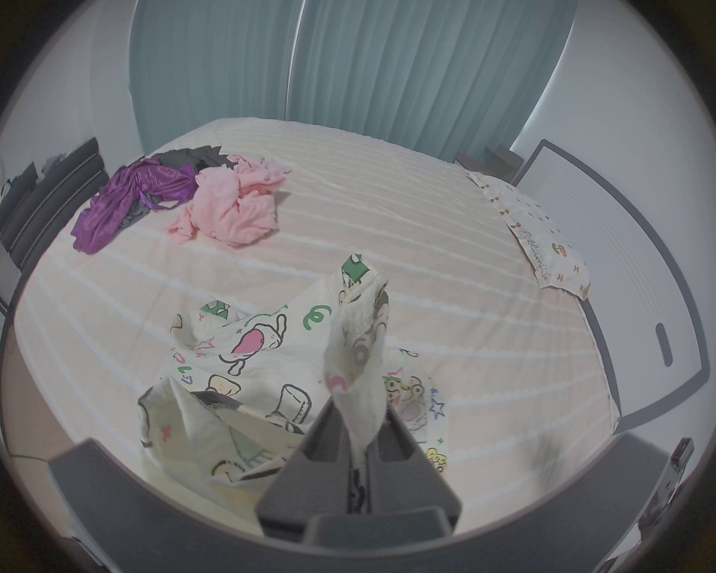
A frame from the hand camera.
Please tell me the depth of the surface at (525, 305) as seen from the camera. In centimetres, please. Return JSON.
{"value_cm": 39.1}
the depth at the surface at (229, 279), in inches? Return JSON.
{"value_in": 10.4}
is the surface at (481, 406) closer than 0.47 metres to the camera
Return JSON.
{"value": true}
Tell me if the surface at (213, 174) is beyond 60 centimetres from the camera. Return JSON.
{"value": false}
